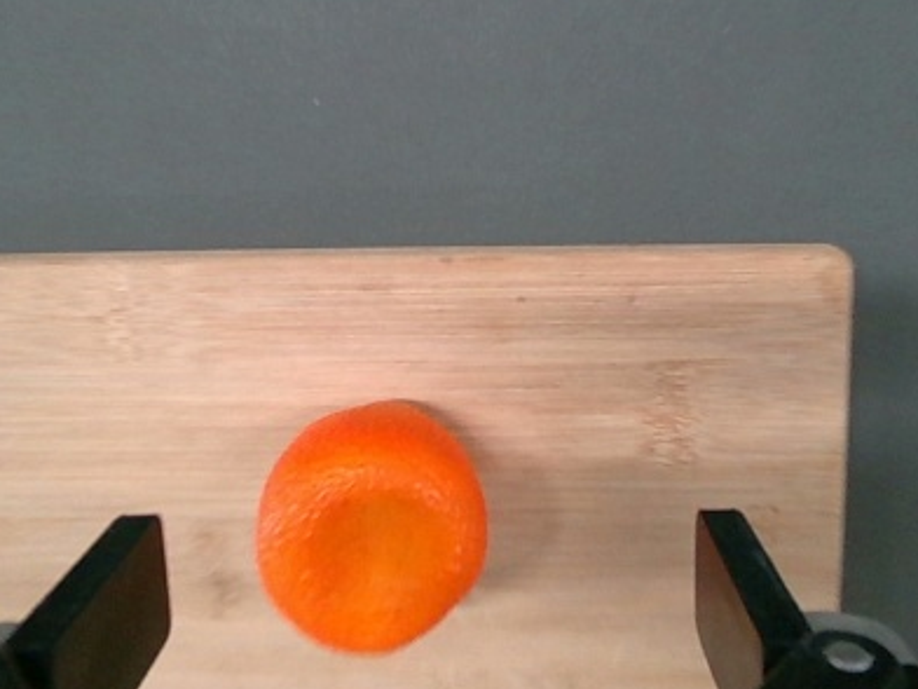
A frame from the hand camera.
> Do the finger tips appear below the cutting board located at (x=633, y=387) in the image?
yes
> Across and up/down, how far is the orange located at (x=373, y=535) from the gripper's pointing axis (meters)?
left by 0.024 m; down by 0.034 m
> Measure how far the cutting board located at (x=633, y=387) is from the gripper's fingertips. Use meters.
0.145 m
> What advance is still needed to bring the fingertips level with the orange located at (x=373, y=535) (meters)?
0.092 m
